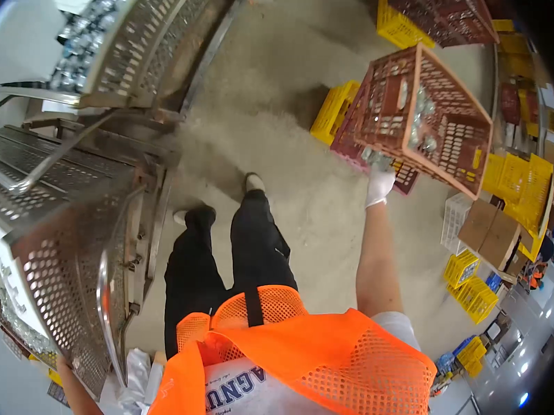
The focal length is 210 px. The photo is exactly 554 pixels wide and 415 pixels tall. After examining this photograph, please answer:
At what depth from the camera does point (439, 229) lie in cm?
151.9

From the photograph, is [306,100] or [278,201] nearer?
[306,100]

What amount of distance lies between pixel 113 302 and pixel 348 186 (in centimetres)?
127.3

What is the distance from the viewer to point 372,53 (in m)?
1.008

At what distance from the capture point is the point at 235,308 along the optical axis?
1.327 feet

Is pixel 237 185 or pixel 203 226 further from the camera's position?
pixel 237 185

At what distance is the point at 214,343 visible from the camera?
0.270 metres

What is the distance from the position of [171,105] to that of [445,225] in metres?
2.212

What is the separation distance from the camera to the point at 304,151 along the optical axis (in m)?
1.099

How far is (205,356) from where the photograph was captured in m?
0.259

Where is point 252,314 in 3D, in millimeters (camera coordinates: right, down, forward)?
(-45, 214, 386)

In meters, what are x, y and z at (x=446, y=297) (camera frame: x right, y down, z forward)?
(2.350, 1.165, 2.001)

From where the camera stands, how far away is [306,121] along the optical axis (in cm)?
104.3

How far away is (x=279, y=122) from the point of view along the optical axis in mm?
1047

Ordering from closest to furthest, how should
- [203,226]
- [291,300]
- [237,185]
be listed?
[291,300]
[203,226]
[237,185]

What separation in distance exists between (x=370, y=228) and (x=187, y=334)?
0.473m

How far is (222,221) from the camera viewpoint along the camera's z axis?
1169mm

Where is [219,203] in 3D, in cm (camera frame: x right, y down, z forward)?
(-31.3, -2.5, 113.5)

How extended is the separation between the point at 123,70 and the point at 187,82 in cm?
68.1

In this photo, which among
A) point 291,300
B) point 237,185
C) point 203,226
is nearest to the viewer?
point 291,300

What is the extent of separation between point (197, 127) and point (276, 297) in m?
0.924

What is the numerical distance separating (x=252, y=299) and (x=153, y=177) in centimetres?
50.6
